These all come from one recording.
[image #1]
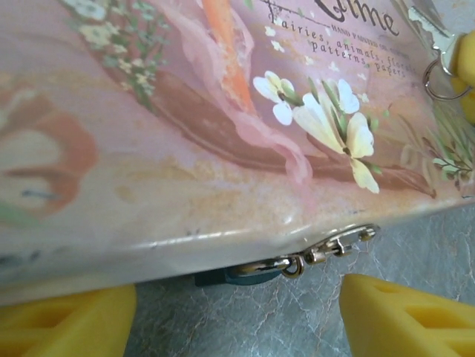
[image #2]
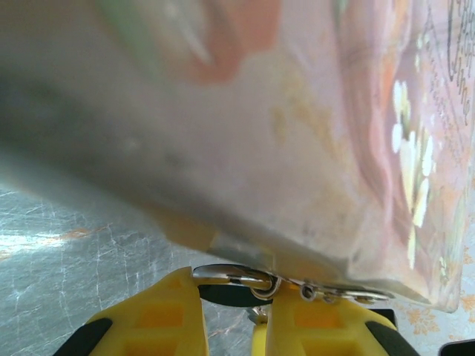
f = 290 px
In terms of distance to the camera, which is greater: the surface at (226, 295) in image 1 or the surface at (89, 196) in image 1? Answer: The surface at (226, 295) in image 1.
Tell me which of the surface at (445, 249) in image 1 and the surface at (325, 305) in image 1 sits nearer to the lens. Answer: The surface at (325, 305) in image 1.
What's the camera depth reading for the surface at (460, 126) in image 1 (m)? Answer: 0.108 meters.
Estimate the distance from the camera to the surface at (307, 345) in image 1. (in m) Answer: 0.142 meters.
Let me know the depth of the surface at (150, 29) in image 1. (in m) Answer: 0.048 meters.
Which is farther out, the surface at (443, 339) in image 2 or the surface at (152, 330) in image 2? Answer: The surface at (443, 339) in image 2.
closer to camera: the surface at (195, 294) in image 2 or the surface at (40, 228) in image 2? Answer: The surface at (195, 294) in image 2.
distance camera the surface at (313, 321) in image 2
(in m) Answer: 0.064 meters.
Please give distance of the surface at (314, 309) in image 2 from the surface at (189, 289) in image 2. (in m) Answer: 0.032 meters.
